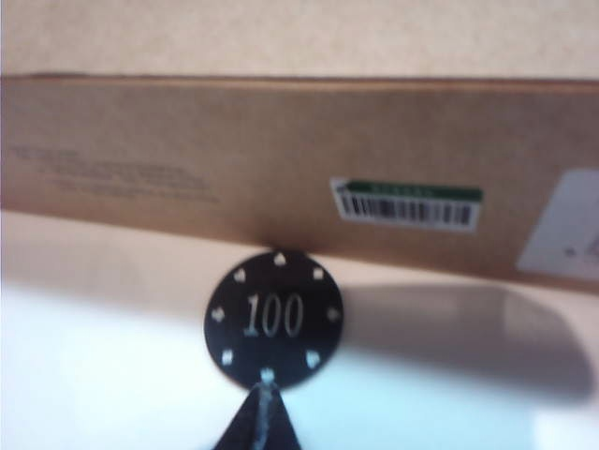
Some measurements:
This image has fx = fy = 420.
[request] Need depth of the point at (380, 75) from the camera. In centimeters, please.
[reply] Maybe 6.0 centimeters.
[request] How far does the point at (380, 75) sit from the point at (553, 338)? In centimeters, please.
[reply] The distance is about 7.8 centimeters.
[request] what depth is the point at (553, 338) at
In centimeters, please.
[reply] Roughly 10.0 centimeters from the viewpoint.
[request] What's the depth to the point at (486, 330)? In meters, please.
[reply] About 0.104 meters.
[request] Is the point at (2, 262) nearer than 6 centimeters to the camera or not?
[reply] no
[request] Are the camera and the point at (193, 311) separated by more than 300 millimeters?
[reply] no
